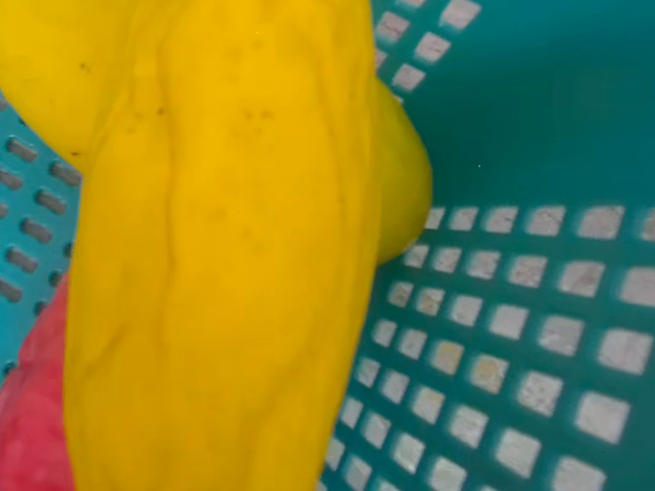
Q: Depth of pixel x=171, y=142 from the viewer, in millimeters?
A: 63 millimeters
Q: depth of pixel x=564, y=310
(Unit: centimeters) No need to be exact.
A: 13 centimeters
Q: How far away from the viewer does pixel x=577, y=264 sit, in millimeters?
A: 136 millimeters
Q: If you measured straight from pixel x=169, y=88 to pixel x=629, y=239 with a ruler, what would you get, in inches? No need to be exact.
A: 4 inches
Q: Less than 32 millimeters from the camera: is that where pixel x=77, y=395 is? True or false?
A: false
